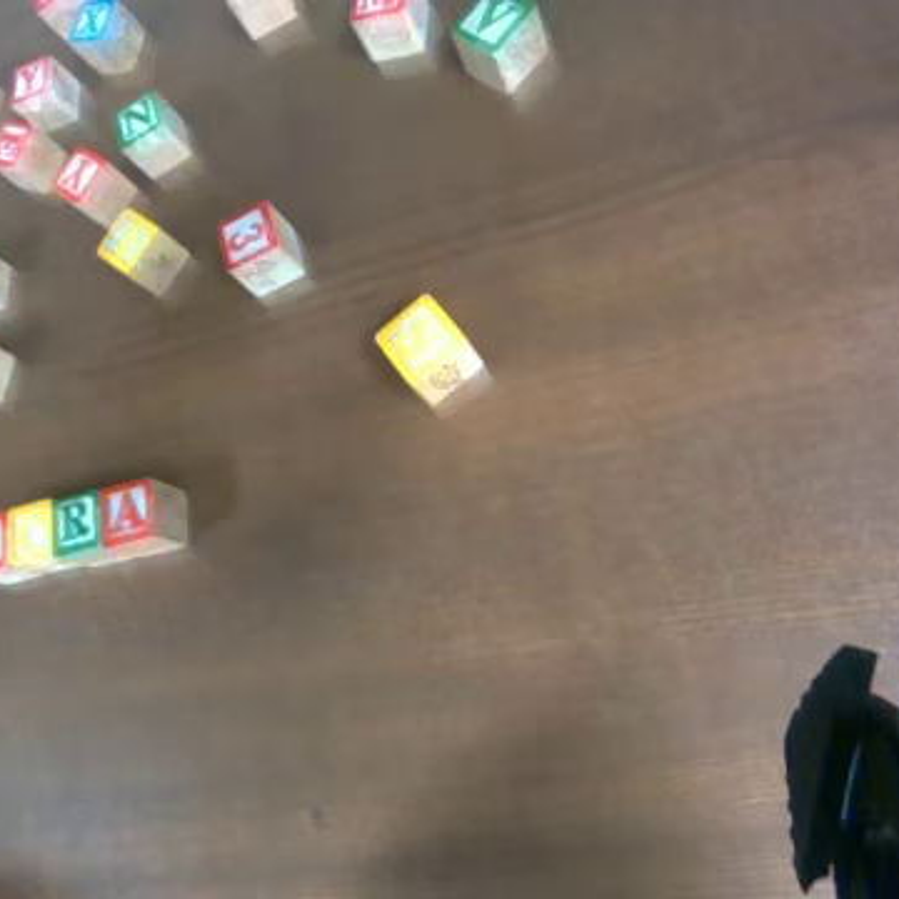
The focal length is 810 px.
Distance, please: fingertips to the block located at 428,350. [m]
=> The gap is 0.264 m.
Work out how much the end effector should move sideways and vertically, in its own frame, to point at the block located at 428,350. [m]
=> It's 0.040 m right and 0.034 m down in the gripper's frame.
